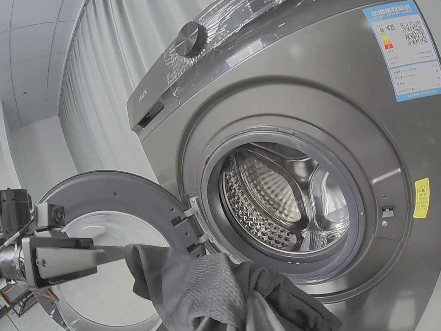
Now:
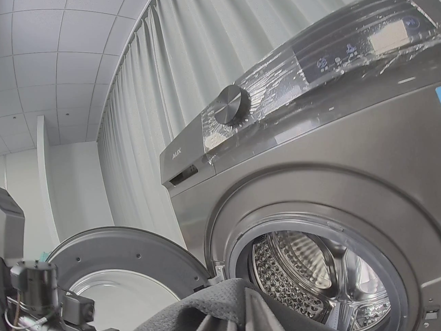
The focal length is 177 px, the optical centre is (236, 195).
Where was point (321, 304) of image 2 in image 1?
[293, 235]
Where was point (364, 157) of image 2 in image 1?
[304, 67]
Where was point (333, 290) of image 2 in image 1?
[303, 223]
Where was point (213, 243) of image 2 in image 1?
[185, 176]
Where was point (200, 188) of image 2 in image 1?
[168, 123]
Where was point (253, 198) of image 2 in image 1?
[215, 120]
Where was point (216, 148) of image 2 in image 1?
[178, 80]
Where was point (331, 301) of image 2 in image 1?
[302, 232]
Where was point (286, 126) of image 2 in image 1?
[238, 50]
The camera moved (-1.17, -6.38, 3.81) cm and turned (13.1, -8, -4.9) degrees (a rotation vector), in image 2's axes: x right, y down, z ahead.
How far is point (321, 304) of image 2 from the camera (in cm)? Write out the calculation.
Match in image 1: (293, 235)
Lens distortion: too large to triangulate
Estimated depth ≈ 50.6 cm
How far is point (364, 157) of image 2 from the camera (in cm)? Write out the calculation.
Match in image 1: (304, 67)
Lens distortion: too large to triangulate
Estimated depth ≈ 15.3 cm
